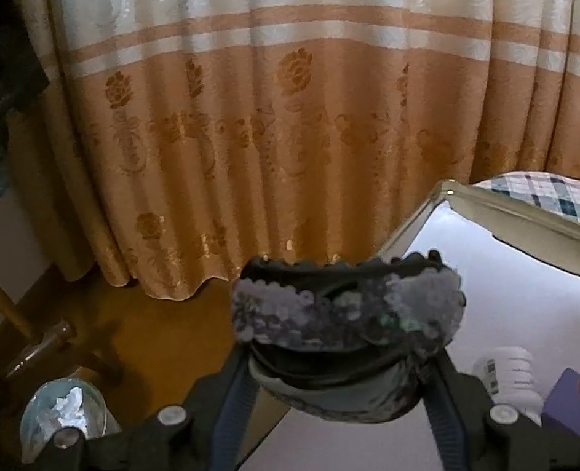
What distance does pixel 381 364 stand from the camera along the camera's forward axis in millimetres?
84

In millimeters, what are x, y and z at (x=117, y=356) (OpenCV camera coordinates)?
(-491, 327, 933)

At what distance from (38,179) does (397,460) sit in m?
1.121

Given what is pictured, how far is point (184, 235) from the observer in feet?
3.082

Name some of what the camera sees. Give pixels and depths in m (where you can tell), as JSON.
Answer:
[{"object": "white bulb", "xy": [509, 372], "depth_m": 0.150}, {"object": "bin", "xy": [63, 412], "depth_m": 0.575}, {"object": "curtain", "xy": [349, 74], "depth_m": 0.620}, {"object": "purple block", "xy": [574, 406], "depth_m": 0.139}, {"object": "white-lined gold tray", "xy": [552, 221], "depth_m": 0.240}, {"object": "dark sequinned bracelet", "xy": [349, 313]}]

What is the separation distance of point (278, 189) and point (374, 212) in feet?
0.610

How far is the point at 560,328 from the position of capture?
20.3cm

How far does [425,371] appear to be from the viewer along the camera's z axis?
0.090 metres

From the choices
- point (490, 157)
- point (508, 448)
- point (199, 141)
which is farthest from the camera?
point (199, 141)

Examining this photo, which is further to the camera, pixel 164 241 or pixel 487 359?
pixel 164 241

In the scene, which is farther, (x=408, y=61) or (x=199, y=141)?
(x=199, y=141)

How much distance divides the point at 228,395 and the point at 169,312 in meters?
1.029

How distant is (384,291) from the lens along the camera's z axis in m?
0.092

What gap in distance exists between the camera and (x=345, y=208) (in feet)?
2.558

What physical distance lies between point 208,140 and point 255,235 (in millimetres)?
246

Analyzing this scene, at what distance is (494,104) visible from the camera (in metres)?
0.524

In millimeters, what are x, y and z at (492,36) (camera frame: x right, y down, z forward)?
(306, -320, 468)

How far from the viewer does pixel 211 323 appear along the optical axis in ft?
3.281
